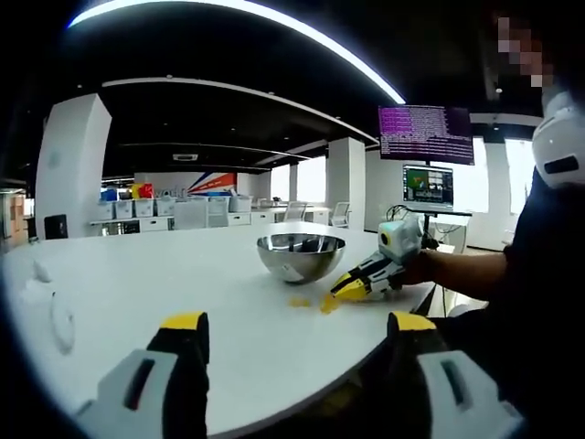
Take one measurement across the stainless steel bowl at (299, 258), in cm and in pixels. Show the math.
Real size ≈ 15.7 cm
Edges: (260, 258), (340, 258)
Size in pixels = 340 − 260 = 80 px
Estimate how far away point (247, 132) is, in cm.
433.7
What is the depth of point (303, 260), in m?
0.339
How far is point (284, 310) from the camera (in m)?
0.301
